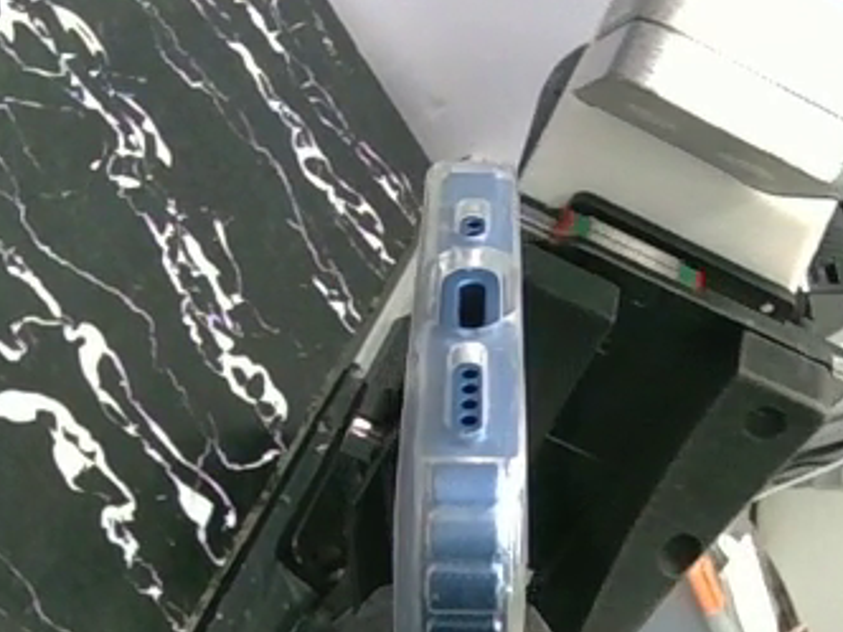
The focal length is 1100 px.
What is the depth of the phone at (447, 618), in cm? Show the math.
Real size ~ 1.1 cm
Endpoints: (397, 618), (524, 618)
Size in pixels = 524 - 397 = 127 px
Distance from the camera = focal length * real size / size in pixels = 1100 * 1.1 / 127 = 9.5 cm
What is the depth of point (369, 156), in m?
0.648
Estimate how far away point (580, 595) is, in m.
0.227
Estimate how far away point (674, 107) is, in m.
0.161
